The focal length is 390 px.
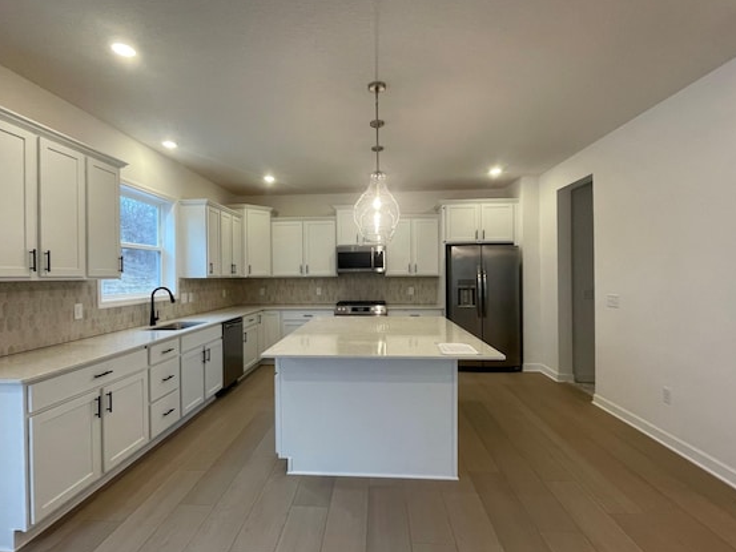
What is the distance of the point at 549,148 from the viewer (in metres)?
4.14

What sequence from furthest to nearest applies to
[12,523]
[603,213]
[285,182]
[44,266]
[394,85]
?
1. [285,182]
2. [603,213]
3. [394,85]
4. [44,266]
5. [12,523]

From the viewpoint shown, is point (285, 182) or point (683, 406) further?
point (285, 182)

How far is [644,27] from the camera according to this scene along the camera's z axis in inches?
83.3

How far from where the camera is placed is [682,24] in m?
2.12

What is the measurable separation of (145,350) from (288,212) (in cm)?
373

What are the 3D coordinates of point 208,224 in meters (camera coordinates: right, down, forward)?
(-1.87, -0.60, 4.43)

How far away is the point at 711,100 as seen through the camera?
8.83ft

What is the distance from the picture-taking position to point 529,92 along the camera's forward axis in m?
2.83

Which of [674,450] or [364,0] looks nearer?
[364,0]

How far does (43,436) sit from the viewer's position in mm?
1868

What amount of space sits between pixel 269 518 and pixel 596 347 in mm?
3462

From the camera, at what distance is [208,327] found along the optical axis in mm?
3822

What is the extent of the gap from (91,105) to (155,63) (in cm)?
97

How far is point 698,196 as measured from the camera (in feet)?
9.22

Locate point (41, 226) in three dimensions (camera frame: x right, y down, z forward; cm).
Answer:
(-194, -29, 221)

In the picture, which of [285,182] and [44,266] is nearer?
[44,266]

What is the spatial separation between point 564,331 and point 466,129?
2.81 m

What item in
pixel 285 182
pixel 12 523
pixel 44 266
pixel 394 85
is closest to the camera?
pixel 12 523

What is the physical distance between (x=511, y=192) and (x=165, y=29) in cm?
488

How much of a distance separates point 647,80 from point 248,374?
4943mm

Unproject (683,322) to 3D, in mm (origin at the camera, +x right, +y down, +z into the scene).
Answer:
(2282, 340, 2939)

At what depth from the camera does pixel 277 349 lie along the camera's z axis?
2428mm
